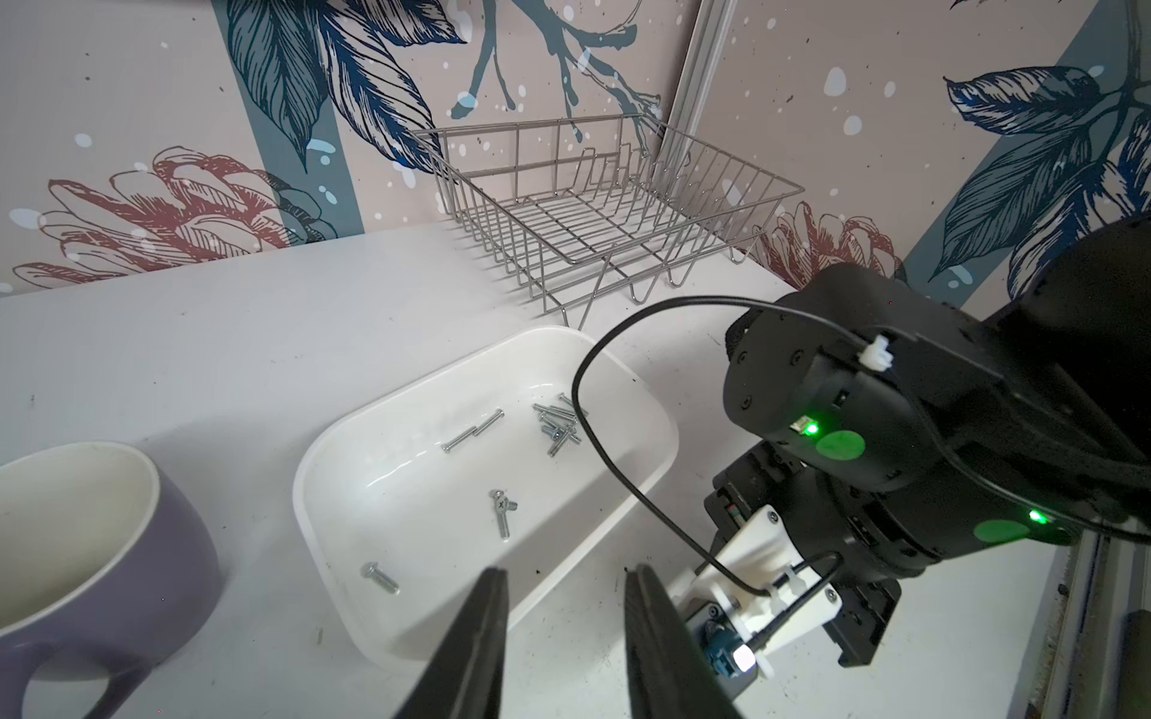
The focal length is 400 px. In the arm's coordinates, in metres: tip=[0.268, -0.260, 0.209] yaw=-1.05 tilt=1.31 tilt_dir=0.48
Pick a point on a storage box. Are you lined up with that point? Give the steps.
Storage box: pixel (400, 486)
Going straight down, the gripper lands: below the image
Error right in the image ~ -0.100 m
Error up in the image ~ 0.129 m
Image right, in the arm's axes = (cos(yaw), sin(yaw)) = (cos(-1.05), sin(-1.05)) = (0.498, -0.867)
Image up, in the arm's axes = (-sin(yaw), cos(yaw)) = (0.867, 0.498)
Move = error right * image right + error up * image up = -0.100 * (0.498, -0.867) + 0.129 * (0.867, 0.498) = (0.062, 0.151) m
Target = tip + move = (0.268, -0.260) + (0.062, 0.151) = (0.330, -0.109) m
Length of the move = sqrt(0.062**2 + 0.151**2) = 0.163 m
Lined up (within 0.02 m)? 0.163 >= 0.02, so no
